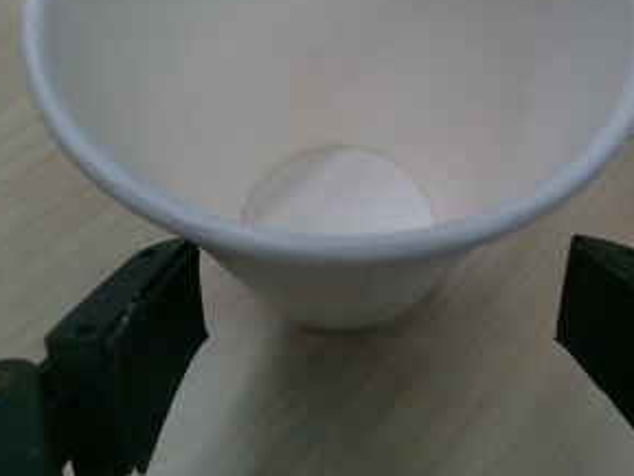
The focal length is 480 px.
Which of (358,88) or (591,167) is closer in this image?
(591,167)

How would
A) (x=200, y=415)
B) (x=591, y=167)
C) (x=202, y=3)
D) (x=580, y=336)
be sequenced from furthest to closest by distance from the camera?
(x=200, y=415) → (x=202, y=3) → (x=580, y=336) → (x=591, y=167)

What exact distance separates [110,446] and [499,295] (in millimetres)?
115

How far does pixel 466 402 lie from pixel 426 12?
105 mm

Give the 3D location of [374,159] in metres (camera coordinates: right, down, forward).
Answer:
(0.019, -0.026, 0.156)

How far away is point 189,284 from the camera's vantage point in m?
0.088

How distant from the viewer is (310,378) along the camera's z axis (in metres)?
0.135

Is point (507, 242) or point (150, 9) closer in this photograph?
point (150, 9)

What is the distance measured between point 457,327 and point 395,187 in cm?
4.7

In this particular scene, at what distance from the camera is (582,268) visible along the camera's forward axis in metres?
0.084

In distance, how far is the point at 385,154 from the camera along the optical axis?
6.09 inches

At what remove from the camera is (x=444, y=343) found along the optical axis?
0.454 ft

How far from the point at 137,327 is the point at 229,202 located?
67mm

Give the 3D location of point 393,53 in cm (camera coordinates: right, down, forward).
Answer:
(2.1, -5.1, 12.9)

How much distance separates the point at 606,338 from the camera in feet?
0.257

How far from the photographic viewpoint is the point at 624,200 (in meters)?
0.156

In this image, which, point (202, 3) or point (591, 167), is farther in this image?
point (202, 3)

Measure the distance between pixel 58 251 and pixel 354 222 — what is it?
94 mm

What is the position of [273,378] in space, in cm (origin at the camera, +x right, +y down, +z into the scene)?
(-1.2, 4.0, 13.6)

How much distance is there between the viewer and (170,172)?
9.5 centimetres

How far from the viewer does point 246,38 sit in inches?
4.81

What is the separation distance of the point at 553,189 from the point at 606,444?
0.339ft

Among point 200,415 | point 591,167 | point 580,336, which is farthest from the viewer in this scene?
point 200,415
